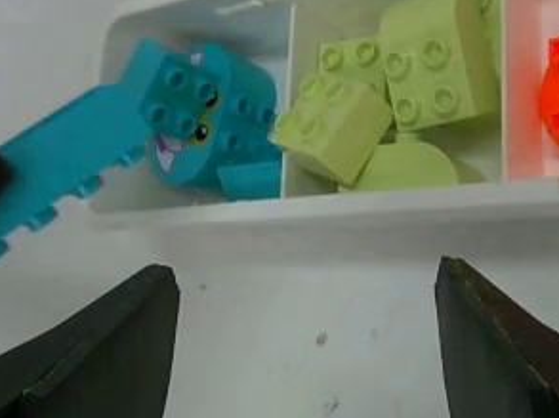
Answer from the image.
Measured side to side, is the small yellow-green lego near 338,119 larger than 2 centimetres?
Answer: Yes
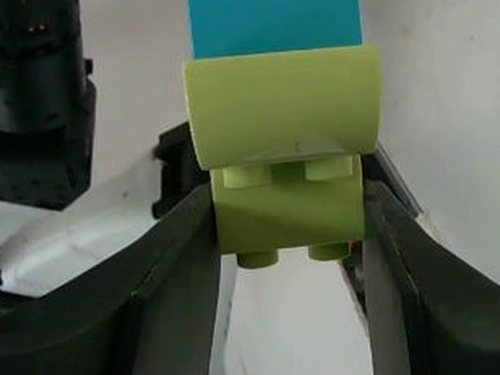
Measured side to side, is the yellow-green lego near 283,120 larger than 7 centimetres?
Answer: No
